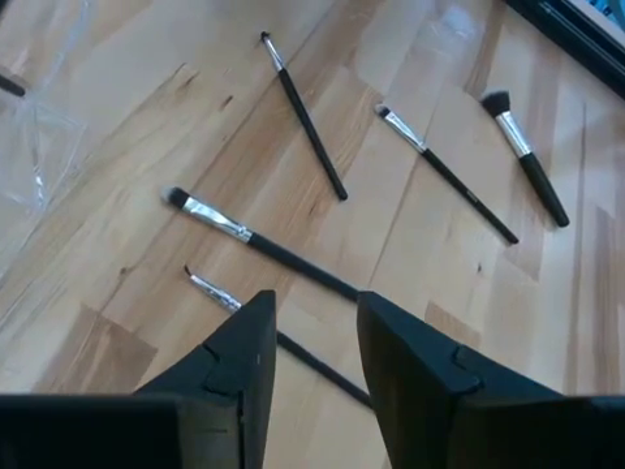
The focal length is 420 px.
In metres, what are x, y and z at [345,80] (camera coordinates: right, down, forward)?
(0.026, -0.124, 0.343)

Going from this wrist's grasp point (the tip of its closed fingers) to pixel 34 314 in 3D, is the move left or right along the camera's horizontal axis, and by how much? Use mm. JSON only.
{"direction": "left", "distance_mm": 128}

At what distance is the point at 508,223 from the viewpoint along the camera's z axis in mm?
363

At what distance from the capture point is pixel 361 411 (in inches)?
9.29

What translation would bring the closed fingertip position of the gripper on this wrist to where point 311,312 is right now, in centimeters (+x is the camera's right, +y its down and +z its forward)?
(-0.3, 2.5, 13.7)

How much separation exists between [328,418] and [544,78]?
46.8 centimetres

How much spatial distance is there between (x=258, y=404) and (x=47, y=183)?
191mm

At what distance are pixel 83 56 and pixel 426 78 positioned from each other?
288 mm

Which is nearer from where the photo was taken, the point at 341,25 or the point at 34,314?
the point at 34,314

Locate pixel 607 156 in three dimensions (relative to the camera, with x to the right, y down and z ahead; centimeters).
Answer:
(32.7, -8.6, 49.2)

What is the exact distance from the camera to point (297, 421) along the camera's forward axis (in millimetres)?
217

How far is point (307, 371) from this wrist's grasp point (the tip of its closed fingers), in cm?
13.3

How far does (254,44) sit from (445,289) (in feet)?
0.743

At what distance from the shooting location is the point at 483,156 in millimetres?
386

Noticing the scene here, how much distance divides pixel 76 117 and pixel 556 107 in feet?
1.589

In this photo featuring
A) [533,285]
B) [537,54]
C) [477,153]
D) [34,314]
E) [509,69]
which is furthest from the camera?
[537,54]

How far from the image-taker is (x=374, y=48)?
37.8cm

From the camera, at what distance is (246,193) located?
0.849ft

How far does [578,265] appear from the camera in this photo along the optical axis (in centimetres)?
38.4

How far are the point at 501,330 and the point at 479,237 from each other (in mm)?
72

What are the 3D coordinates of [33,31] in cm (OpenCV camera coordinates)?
(-16.4, -11.9, 23.5)

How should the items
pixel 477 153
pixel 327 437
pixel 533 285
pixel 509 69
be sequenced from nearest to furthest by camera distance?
pixel 327 437 → pixel 533 285 → pixel 477 153 → pixel 509 69

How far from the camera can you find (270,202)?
264 millimetres

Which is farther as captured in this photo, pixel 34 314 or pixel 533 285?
pixel 533 285

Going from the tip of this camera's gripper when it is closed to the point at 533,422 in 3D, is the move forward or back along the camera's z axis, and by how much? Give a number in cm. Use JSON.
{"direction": "back", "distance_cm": 6.4}

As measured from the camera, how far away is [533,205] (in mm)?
390

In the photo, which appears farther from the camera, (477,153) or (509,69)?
(509,69)
